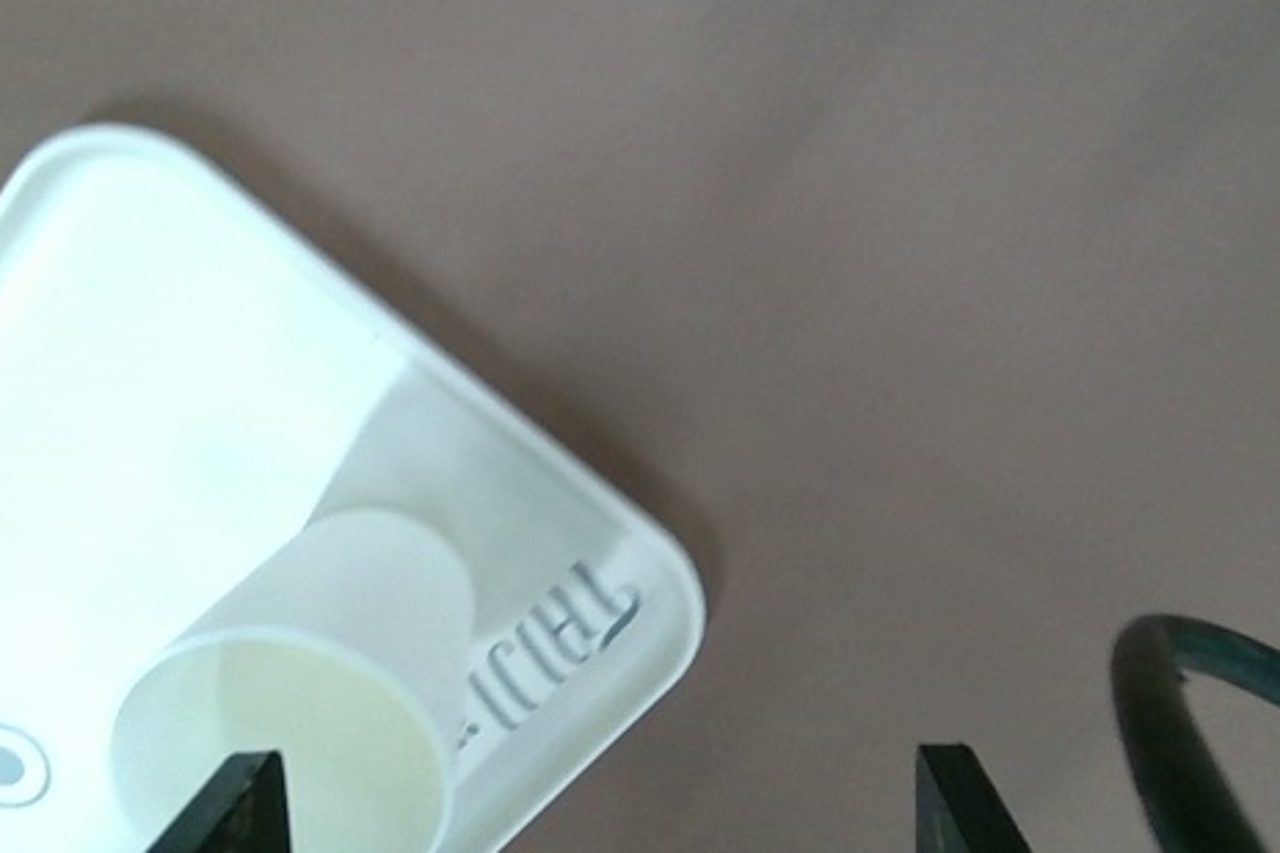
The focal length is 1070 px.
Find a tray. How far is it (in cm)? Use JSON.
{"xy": [86, 401], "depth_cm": 29.3}
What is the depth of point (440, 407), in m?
0.291
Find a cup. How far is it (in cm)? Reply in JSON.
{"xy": [310, 743], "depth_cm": 26.7}
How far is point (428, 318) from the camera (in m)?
0.287
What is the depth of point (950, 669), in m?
0.316
